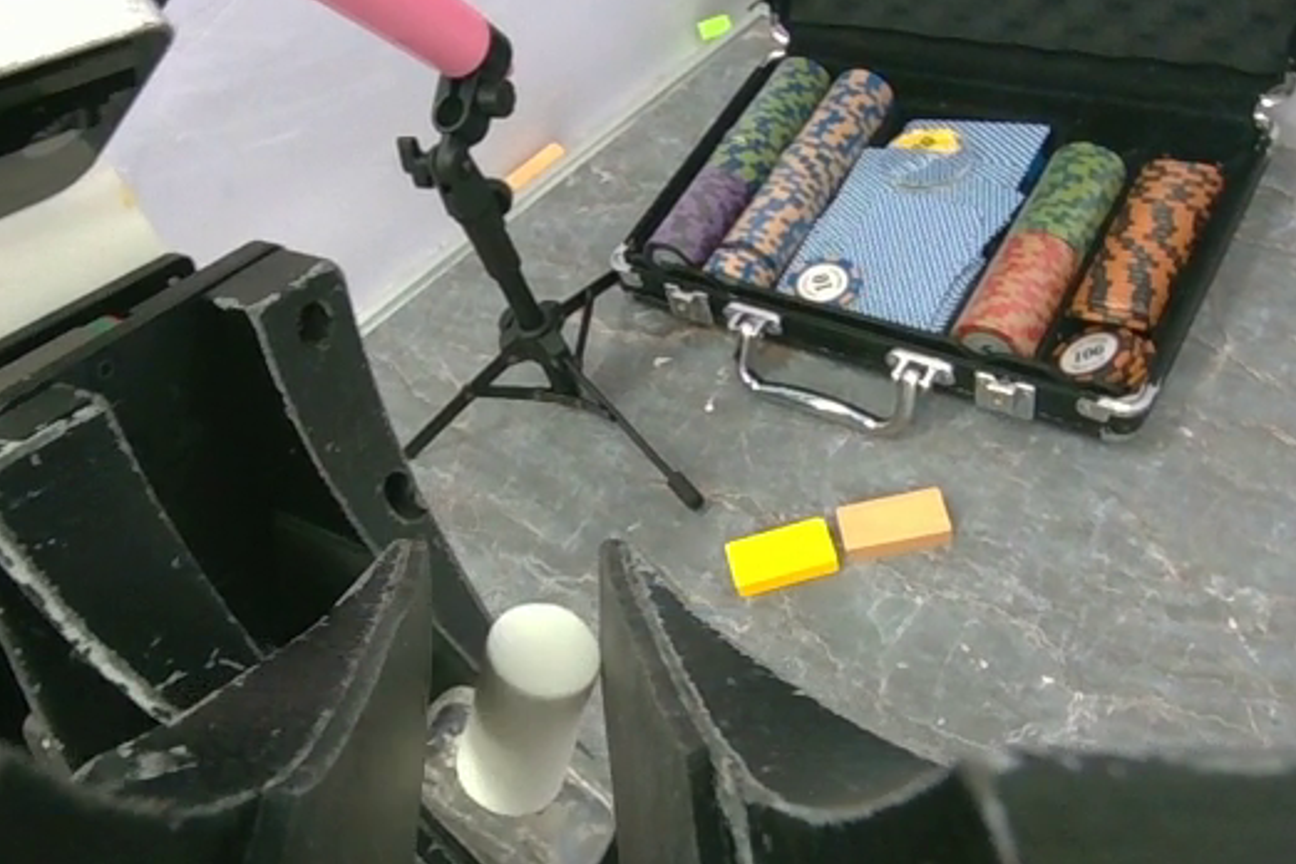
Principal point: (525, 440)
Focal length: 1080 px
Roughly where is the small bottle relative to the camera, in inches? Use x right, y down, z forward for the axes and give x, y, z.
0.0, 2.1, 6.2

